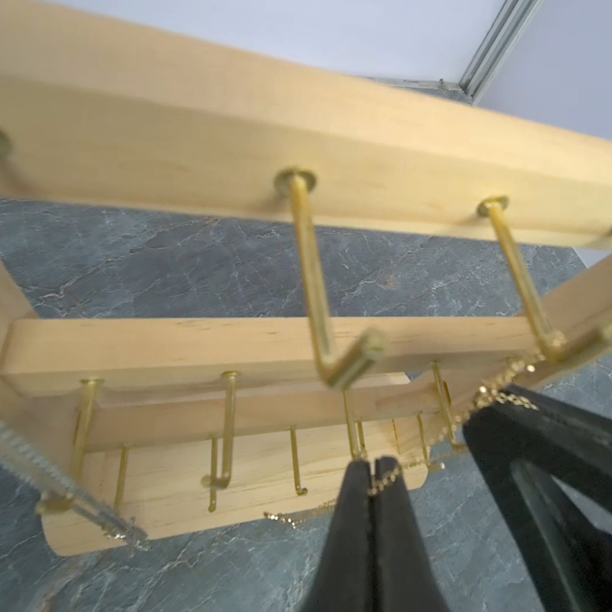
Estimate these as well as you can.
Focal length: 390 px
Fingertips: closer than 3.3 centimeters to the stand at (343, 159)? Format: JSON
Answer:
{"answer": false}
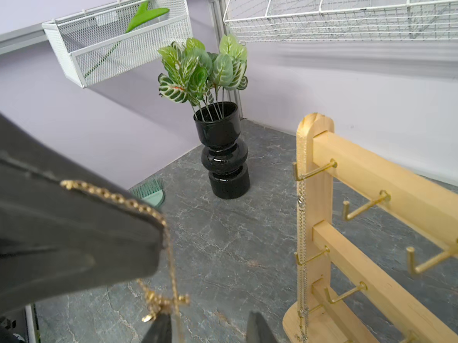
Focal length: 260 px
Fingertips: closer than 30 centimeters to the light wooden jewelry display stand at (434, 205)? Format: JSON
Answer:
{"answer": true}
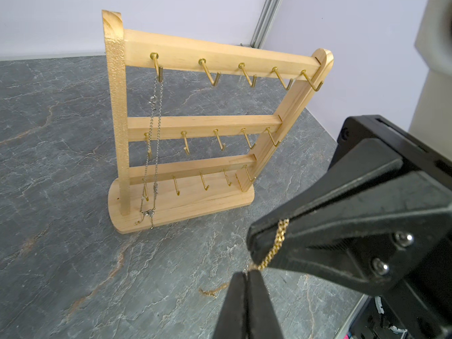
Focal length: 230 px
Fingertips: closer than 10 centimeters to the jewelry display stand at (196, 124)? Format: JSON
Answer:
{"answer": false}
